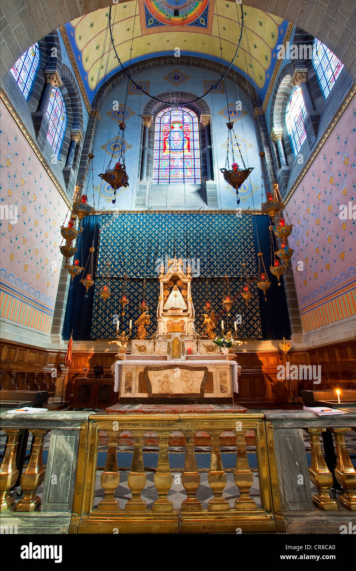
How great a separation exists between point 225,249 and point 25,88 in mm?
8462

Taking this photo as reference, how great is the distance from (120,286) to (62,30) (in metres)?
9.47

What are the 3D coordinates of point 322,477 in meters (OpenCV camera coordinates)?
(0.98, 1.30, 1.94)

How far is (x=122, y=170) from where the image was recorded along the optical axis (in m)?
8.70

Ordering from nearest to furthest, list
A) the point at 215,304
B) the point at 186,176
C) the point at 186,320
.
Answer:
the point at 186,320, the point at 215,304, the point at 186,176

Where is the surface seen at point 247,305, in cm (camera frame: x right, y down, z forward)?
(252, 71, 1037)

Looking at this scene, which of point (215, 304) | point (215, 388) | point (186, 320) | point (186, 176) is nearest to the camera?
point (215, 388)

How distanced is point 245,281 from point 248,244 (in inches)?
61.9

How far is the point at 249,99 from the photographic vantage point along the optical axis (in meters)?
13.9

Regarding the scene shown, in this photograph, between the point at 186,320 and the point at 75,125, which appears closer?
the point at 186,320

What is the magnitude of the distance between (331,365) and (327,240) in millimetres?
3398

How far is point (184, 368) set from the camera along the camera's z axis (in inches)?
263

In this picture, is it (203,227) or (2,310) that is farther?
(203,227)

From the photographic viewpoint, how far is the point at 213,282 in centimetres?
1077

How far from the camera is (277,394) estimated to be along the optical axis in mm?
9117

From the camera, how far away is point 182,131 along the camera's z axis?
1423cm

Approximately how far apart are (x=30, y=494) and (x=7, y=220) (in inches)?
267

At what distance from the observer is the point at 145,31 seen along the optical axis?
44.8ft

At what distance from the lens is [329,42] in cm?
448

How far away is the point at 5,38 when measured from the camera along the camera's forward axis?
3988 millimetres

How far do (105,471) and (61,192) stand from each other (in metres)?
10.3

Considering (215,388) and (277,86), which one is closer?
(215,388)

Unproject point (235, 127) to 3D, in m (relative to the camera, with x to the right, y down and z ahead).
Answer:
(2.72, -7.53, 13.64)
